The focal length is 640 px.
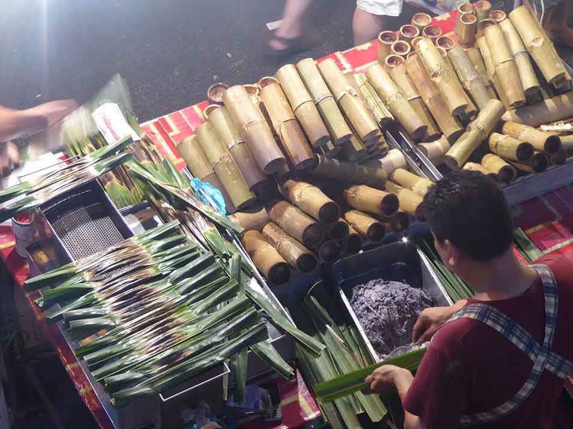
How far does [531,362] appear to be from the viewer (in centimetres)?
219

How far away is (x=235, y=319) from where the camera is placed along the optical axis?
2.80m

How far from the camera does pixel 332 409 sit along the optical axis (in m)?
3.16

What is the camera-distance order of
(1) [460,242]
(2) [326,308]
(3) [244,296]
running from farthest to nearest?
(2) [326,308]
(3) [244,296]
(1) [460,242]

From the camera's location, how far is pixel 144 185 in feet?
11.6

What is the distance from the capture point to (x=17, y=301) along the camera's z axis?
3904 millimetres

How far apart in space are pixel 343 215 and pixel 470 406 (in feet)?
5.55

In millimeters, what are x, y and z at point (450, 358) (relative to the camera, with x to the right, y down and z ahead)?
(561, 495, 2173)

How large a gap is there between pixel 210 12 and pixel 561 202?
15.5ft

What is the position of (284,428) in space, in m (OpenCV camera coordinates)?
(-0.01, 1.04, 3.08)

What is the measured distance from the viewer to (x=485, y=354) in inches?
85.0

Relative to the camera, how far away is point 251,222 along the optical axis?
3796mm

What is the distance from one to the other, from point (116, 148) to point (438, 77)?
2160 millimetres

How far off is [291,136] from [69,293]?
1.60 meters

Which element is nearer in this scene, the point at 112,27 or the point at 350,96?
the point at 350,96

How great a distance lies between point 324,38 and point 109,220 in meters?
4.34

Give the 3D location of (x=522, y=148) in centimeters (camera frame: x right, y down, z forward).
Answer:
(144, -40, 386)

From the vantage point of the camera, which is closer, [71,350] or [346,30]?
[71,350]

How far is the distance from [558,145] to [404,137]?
937 millimetres

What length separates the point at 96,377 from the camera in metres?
2.60

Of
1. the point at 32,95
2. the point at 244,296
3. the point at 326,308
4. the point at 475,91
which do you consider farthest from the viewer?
the point at 32,95

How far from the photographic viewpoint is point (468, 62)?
4.36m

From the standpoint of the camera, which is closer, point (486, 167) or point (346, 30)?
point (486, 167)
